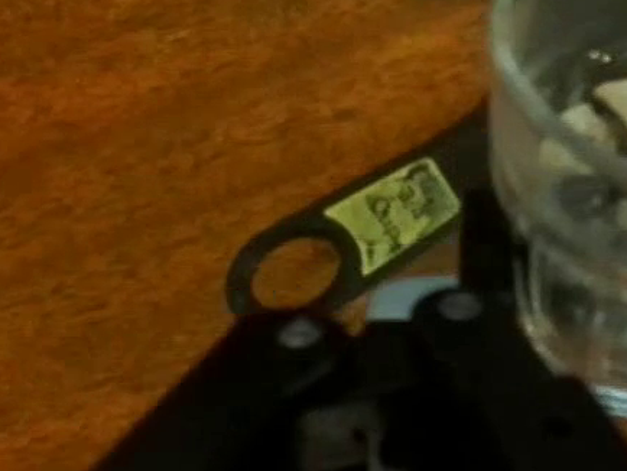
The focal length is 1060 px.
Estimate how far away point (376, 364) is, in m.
0.122
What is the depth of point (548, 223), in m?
0.131
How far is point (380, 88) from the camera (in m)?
0.259
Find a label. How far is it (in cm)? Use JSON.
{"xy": [406, 207], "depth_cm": 22.3}
